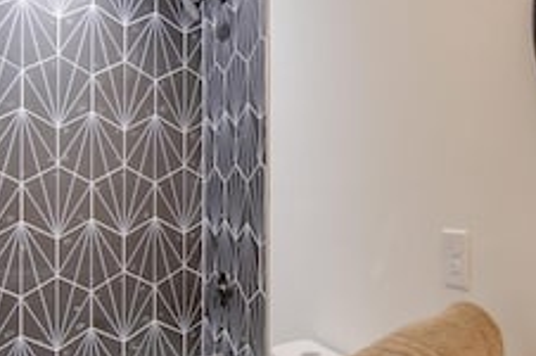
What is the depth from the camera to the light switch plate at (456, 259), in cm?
143.1
